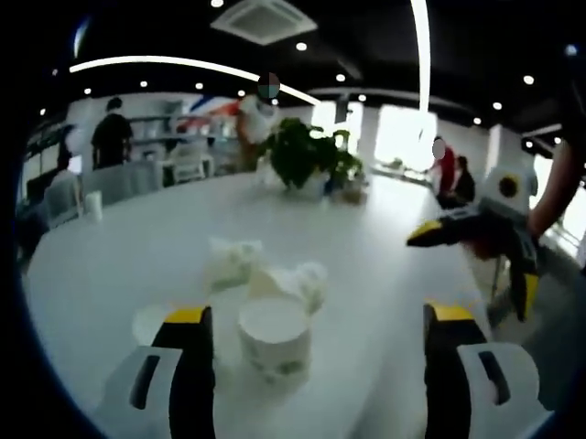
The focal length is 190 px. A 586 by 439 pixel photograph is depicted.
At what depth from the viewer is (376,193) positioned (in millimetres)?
987

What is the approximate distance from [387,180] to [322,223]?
127.8cm

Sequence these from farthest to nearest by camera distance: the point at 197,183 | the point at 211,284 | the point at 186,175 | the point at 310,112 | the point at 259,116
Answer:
the point at 310,112, the point at 186,175, the point at 259,116, the point at 197,183, the point at 211,284

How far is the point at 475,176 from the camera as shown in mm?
3621

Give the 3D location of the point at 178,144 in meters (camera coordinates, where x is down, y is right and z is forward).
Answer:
(-1.920, -3.242, 3.571)

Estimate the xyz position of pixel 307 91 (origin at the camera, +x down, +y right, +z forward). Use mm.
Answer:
(-3663, -163, 4477)

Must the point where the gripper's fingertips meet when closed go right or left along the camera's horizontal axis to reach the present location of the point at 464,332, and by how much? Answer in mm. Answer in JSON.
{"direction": "right", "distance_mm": 71}

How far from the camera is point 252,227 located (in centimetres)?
45.4

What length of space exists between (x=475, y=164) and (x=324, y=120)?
4.459 meters

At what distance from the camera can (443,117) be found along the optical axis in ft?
12.126

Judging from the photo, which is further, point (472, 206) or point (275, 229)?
point (275, 229)

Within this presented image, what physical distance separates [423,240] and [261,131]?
1.495 metres

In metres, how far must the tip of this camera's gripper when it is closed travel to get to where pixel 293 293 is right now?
0.068

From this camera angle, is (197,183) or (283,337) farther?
(197,183)

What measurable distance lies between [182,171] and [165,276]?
2.643 meters

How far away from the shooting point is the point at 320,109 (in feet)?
16.843

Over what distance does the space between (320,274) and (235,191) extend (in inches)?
25.36

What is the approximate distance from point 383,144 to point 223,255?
17.716 ft

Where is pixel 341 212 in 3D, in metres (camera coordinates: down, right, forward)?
(-0.039, 0.089, 0.618)

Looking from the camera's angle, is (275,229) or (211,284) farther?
(275,229)

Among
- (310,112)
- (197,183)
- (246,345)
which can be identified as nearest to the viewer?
(246,345)

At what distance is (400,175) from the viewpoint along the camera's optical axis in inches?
114.11

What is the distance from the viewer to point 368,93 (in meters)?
3.936

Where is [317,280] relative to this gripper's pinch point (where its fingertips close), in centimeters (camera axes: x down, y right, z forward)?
(1.5, 0.8, 10.1)

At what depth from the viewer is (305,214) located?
0.570 meters

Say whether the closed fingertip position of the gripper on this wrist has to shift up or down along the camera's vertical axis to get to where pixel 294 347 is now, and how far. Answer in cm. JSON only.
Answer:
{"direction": "down", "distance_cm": 3.3}

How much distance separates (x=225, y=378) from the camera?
12.9cm
